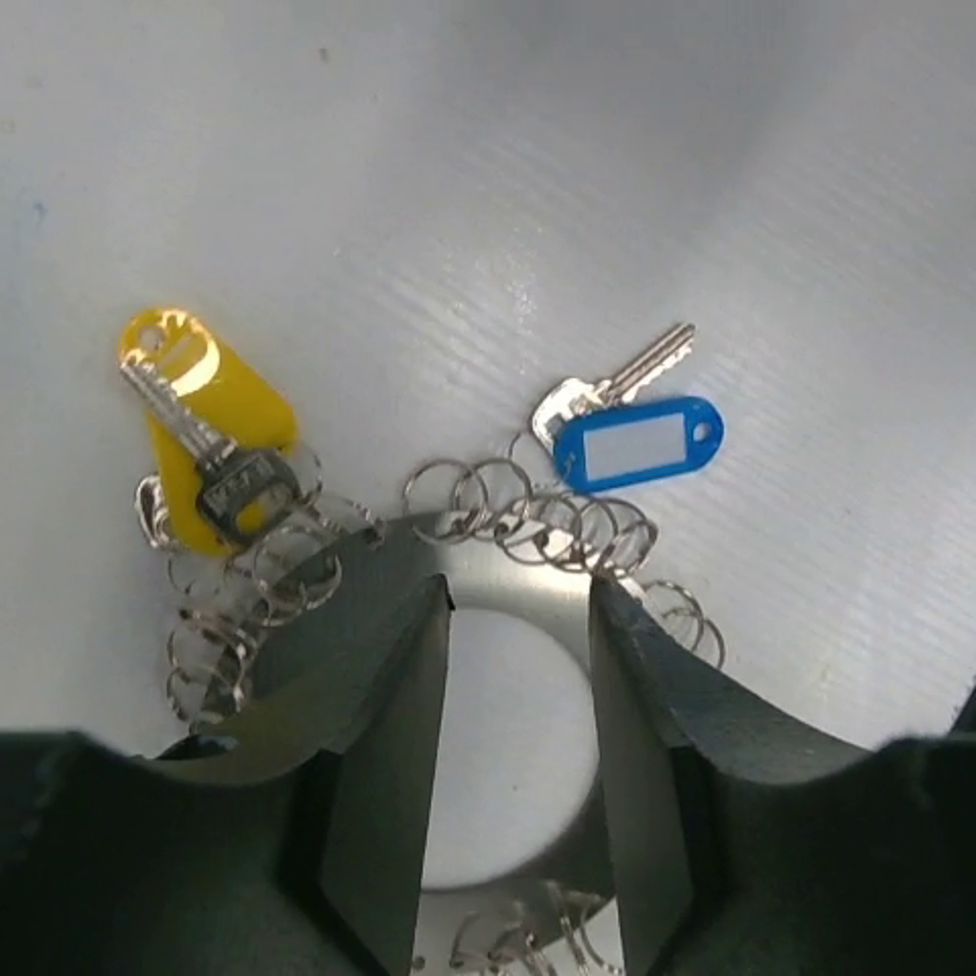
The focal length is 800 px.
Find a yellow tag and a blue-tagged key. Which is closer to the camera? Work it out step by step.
Yellow tag: at (210, 377), depth: about 19.5 cm
Blue-tagged key: at (645, 442), depth: about 21.9 cm
Depths: 19.5 < 21.9
Answer: yellow tag
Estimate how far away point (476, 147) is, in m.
0.20
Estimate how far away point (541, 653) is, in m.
0.23
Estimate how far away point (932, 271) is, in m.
0.23
